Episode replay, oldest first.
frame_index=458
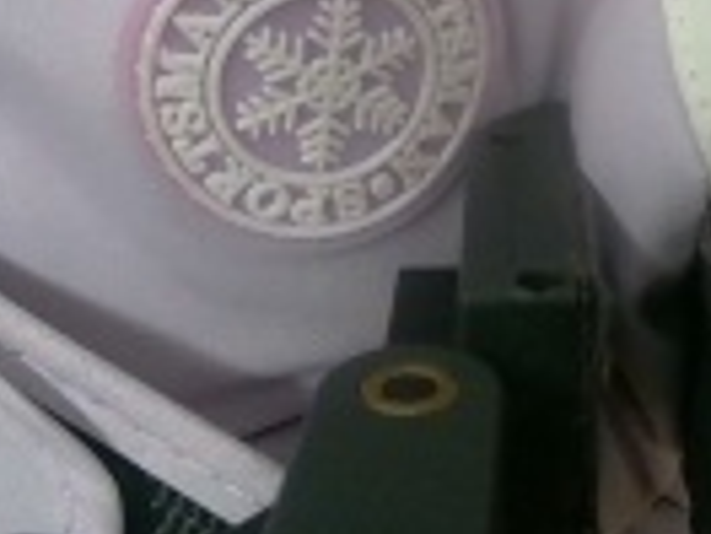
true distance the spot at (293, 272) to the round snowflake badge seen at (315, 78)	0.6 inches
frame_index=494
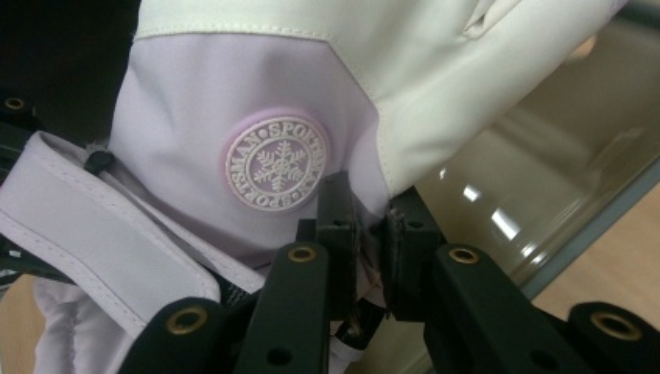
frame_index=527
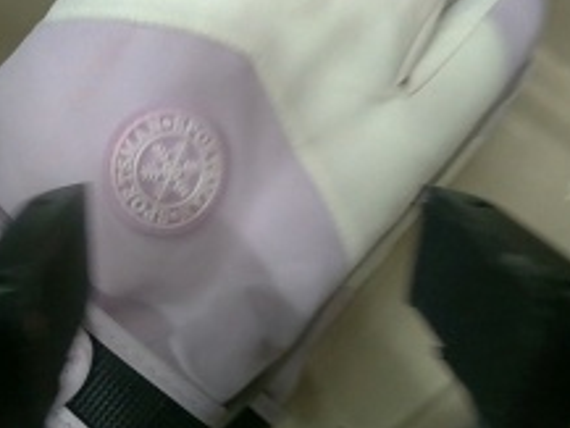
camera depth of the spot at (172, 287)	5.0 inches
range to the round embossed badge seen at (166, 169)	5.1 inches
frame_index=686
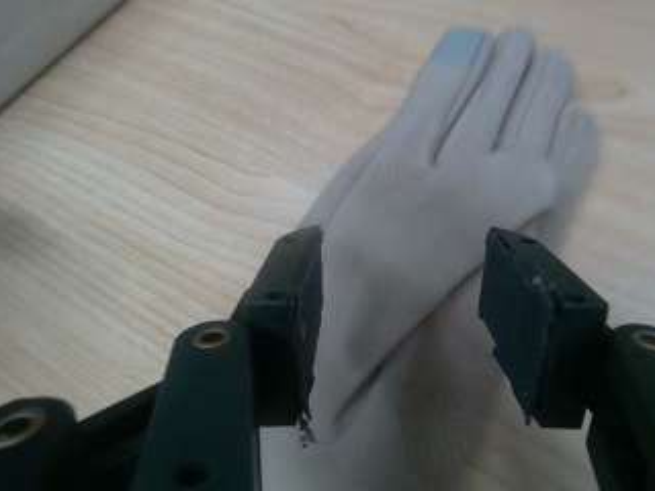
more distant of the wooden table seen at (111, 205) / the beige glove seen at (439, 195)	The wooden table
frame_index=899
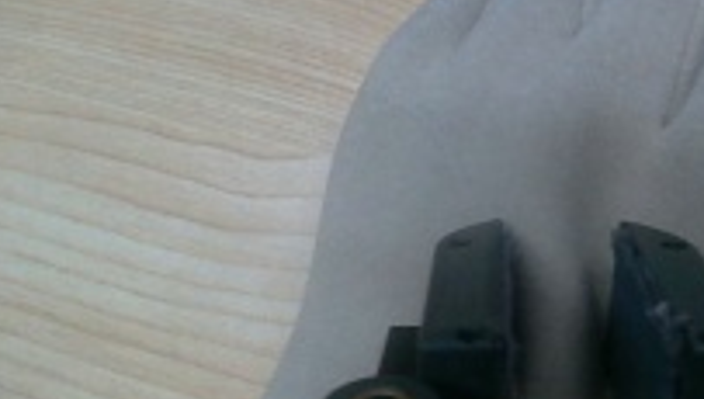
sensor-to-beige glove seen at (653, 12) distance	4.4 inches
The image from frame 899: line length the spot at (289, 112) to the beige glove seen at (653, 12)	3.6 inches
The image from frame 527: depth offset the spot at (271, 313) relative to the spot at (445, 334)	1.5 inches
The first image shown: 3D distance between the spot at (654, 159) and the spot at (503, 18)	0.6 inches
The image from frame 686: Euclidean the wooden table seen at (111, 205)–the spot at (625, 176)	7.9 inches
